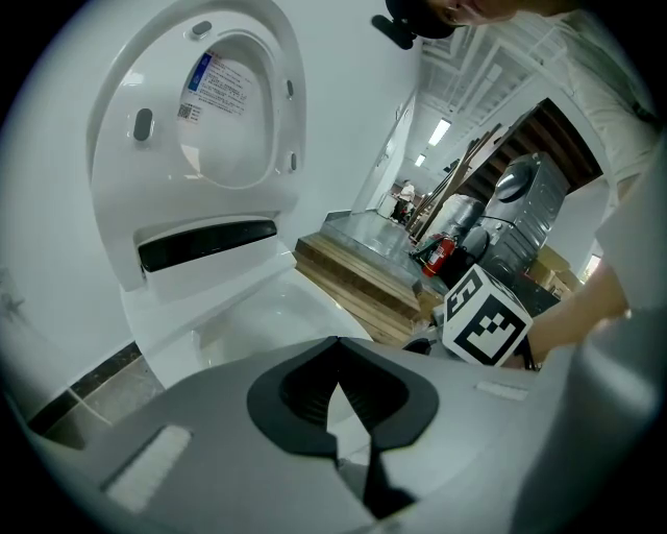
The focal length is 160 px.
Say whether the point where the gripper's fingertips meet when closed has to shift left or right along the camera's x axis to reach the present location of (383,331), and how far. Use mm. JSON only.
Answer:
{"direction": "right", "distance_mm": 260}

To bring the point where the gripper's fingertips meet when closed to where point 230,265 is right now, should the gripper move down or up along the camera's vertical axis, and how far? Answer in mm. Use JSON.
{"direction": "up", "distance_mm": 51}

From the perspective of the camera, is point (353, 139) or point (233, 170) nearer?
point (233, 170)

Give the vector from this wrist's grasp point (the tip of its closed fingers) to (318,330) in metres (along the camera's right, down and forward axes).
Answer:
(-0.056, 0.131, 0.308)

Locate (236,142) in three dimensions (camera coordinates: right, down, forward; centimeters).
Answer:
(-19.8, -24.3, 23.6)

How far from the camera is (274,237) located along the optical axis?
0.38 m

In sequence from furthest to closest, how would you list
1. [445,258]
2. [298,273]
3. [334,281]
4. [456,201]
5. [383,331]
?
[456,201], [445,258], [334,281], [383,331], [298,273]

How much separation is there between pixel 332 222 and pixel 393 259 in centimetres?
65.7

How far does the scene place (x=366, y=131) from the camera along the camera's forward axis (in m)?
1.00

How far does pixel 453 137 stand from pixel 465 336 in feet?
12.02

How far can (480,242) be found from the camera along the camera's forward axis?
118.3cm

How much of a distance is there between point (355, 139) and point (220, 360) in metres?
1.35

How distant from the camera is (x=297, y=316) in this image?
43.8cm

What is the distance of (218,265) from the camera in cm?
24.2

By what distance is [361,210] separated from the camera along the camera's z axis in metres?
2.52

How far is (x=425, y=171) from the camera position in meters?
3.55

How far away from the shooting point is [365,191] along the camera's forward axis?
2096mm

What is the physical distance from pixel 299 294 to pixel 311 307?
1.80 inches

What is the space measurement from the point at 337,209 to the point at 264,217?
121.5 cm

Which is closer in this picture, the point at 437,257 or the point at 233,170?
the point at 233,170

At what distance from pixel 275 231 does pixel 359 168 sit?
133.4 cm

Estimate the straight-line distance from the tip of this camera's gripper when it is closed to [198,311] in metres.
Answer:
0.25

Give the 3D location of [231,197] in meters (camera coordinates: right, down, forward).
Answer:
(-0.171, -0.110, 0.221)

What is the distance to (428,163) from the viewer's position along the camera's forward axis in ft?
11.35

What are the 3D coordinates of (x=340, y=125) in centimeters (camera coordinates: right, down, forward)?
(2.6, -75.8, 69.7)

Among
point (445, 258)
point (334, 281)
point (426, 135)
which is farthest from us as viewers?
point (426, 135)
